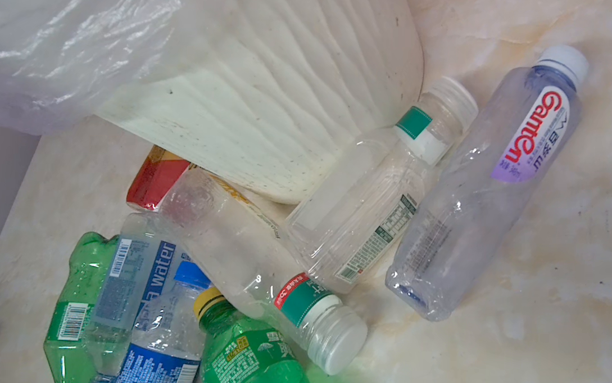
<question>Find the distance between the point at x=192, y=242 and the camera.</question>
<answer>Estimated at 32.5 cm.</answer>
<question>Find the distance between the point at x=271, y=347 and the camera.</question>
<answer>Estimated at 27.0 cm.</answer>
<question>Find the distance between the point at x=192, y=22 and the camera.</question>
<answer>Estimated at 17.2 cm.</answer>
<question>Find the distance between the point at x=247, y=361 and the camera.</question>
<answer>Estimated at 26.0 cm.</answer>
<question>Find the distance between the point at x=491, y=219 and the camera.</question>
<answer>Estimated at 21.8 cm.</answer>
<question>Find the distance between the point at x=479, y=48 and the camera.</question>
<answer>Estimated at 31.0 cm.</answer>
